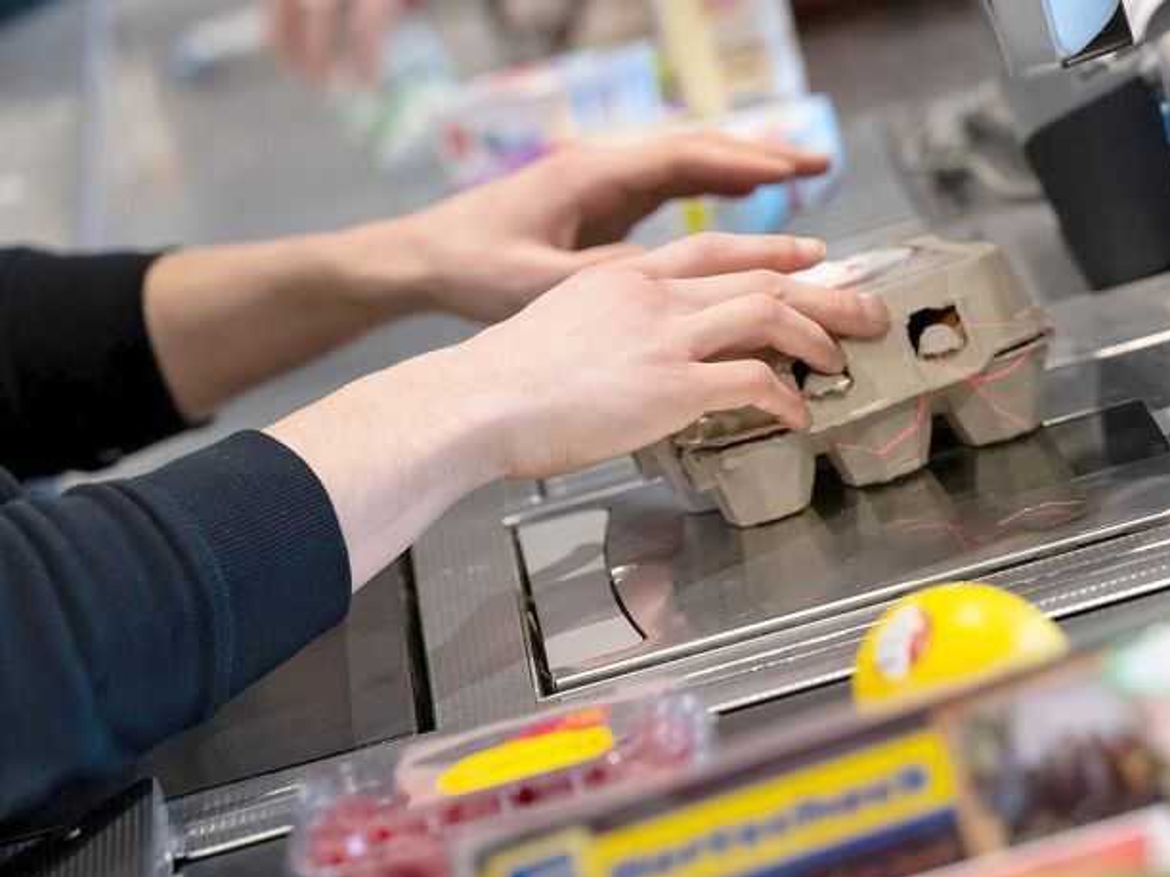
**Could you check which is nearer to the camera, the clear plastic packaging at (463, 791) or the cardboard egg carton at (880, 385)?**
The clear plastic packaging.

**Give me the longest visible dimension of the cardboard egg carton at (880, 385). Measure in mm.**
Approximately 141 mm.

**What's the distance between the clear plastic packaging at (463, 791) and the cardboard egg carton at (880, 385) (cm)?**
Approximately 28.7 cm.

